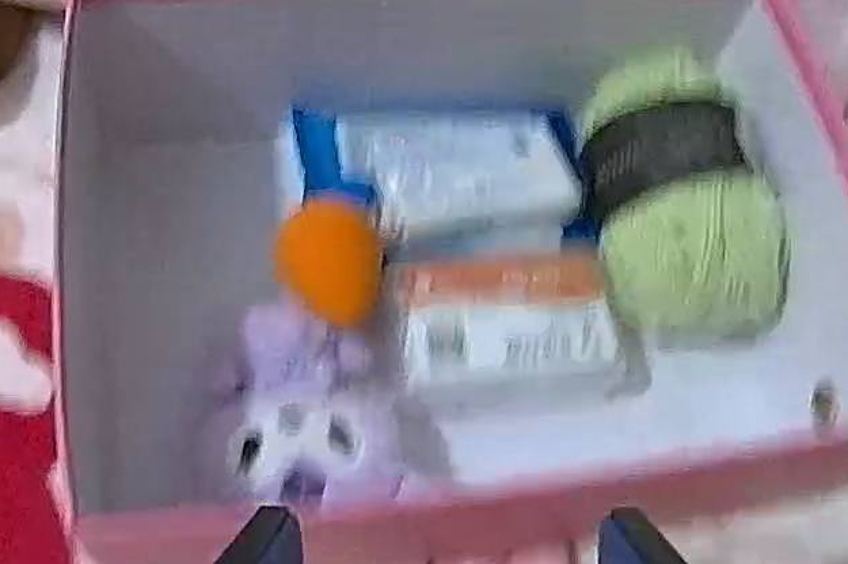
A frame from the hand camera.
Q1. The pink box at column 185, row 79 would end up on which side, right or left, if the picture were turned through 360°?
A1. left

Q2. If this photo were printed and then turned round through a half circle, which side would the pink box at column 185, row 79 be on, left or right?
A2. right

